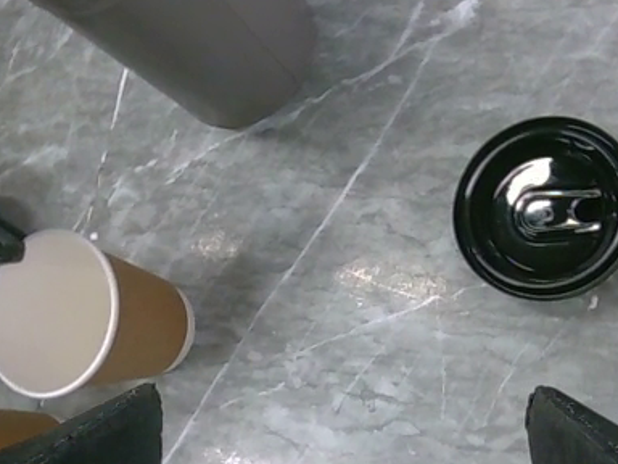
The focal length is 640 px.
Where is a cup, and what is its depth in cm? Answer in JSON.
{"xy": [74, 316], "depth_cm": 32.7}
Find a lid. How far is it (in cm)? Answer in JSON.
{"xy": [546, 215], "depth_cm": 32.3}
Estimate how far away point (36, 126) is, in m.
0.464
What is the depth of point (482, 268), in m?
0.323
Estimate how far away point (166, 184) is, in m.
0.423
